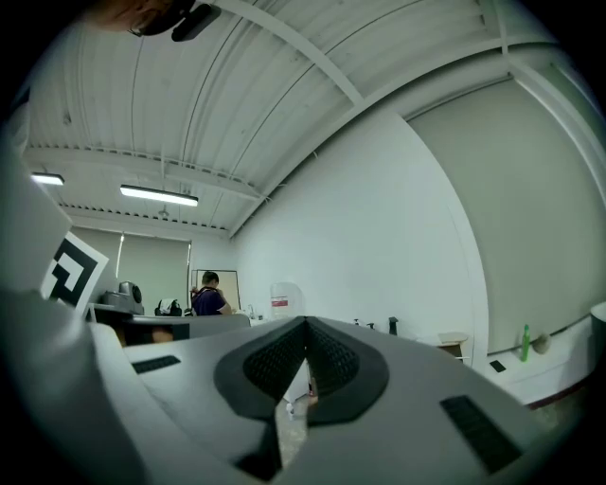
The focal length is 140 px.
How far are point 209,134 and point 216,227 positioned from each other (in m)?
2.647

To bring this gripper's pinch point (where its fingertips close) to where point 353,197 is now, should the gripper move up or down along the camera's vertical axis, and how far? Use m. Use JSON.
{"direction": "up", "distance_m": 0.454}

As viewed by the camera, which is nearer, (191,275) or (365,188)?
(365,188)

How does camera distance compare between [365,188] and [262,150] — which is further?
[262,150]

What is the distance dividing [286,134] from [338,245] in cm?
142.4

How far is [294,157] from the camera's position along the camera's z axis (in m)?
1.614

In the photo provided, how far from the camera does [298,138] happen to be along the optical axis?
1.523 m

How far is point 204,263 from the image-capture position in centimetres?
305.9

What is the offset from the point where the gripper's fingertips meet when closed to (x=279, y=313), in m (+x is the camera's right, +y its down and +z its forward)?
(-0.260, 0.683, 1.296)

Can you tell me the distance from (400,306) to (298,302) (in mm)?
987

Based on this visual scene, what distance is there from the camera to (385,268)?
0.919 meters

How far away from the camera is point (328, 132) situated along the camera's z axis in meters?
1.289

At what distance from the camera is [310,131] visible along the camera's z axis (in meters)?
1.431

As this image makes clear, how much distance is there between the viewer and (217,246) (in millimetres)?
3357

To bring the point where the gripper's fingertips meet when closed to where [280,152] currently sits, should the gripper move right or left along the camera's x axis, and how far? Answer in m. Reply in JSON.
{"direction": "left", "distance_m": 0.317}

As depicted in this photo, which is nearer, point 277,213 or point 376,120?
point 376,120

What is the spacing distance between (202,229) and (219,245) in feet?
1.984

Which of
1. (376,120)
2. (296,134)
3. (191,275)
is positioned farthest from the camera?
(191,275)

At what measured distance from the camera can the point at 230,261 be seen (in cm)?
343.2

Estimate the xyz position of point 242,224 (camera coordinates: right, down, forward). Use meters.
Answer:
(-1.525, -0.447, 3.316)

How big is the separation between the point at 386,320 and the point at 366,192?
992 millimetres

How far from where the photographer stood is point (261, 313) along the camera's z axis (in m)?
2.143

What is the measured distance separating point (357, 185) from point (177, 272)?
4.038 metres

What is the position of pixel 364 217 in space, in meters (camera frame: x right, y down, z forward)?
(0.475, -0.208, 1.092)

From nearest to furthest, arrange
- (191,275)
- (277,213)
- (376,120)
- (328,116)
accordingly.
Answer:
(376,120) < (328,116) < (277,213) < (191,275)

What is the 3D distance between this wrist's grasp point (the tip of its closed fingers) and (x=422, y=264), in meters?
0.981

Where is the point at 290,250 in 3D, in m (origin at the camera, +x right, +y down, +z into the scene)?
(-0.186, 0.092, 1.765)
